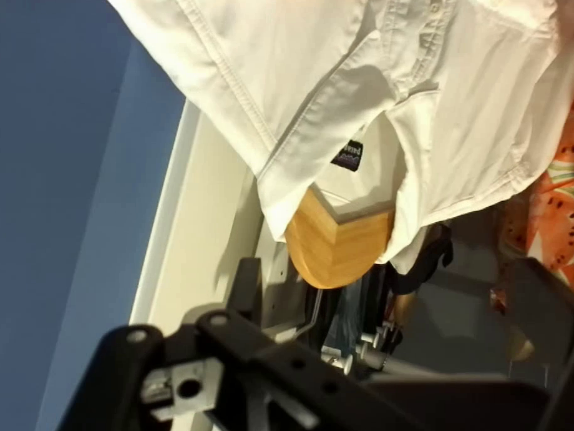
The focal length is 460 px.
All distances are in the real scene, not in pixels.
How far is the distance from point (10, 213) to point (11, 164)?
2.7 centimetres

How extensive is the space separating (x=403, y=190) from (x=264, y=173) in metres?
0.115

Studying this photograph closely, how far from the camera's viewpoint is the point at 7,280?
0.847 feet

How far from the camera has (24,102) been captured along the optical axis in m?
0.254

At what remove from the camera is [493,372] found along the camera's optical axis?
81.5 cm

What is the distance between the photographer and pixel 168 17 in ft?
0.845

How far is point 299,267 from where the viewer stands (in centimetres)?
32.8

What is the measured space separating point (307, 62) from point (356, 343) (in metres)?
0.298

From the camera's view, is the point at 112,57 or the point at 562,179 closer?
the point at 112,57

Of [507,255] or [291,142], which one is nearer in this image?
[291,142]

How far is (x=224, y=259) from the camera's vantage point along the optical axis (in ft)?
1.254

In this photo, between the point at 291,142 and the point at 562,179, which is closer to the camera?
the point at 291,142

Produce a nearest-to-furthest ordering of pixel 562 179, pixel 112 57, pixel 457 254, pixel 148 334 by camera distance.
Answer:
1. pixel 148 334
2. pixel 112 57
3. pixel 562 179
4. pixel 457 254

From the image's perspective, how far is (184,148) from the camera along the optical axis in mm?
308

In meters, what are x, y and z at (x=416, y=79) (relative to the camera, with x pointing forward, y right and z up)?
(0.315, 0.090, 0.094)

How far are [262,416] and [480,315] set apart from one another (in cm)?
81.5

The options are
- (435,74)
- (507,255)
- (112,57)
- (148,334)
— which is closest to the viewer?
(148,334)

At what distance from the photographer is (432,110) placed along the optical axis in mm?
324

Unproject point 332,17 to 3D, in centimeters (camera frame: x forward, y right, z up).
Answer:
(28.4, 2.8, 12.2)

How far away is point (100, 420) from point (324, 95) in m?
0.235

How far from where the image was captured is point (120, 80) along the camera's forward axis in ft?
0.834

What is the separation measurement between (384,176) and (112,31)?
8.31 inches

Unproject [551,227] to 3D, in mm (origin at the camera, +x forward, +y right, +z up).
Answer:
(466, 273, -12)
